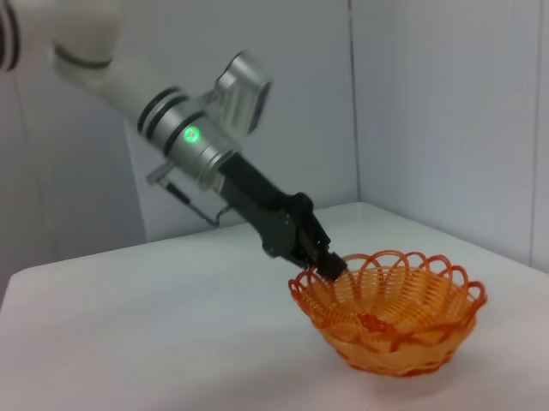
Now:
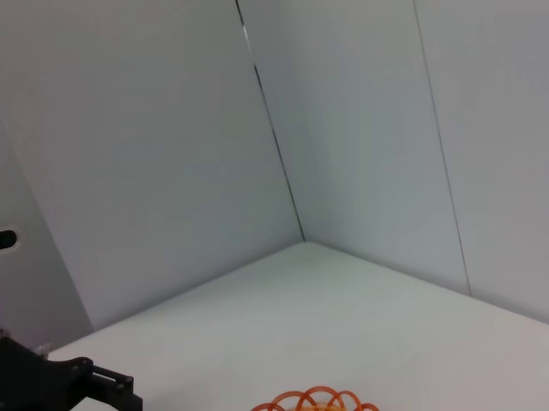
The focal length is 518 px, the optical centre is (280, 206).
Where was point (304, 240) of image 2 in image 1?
[359, 200]
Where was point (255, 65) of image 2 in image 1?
[352, 19]
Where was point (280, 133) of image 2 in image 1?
[362, 90]
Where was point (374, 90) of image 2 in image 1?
[477, 50]
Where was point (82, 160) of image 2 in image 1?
[173, 75]
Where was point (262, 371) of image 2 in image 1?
hidden
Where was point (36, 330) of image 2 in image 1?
[87, 237]
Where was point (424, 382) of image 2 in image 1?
[477, 325]
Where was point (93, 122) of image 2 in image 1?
[190, 41]
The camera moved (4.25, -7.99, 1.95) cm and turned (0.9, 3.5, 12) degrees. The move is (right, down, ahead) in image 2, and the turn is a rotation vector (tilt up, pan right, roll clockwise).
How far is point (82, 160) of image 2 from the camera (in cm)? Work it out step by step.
Same point in image 1: (173, 75)
Lens distortion: small
With the camera's turn undone = (173, 75) rotated by (-0.9, -3.5, -12) degrees = (116, 110)
Shift in y = 110 - 160 = -50 px
Pixels from centre = 110 - 206 = -96 px
Depth = (focal length · move down - pixels from centre · move ahead) / shift = (518 · (-7.99) - (-96) · 1.95) / (-50) = (-4138.82 - (-187.2)) / (-50) = -3951.62 / (-50) = 79.0 cm
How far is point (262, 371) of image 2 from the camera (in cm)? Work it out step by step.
Same point in image 1: hidden, so can't triangulate
Estimated depth ≈ 57.2 cm
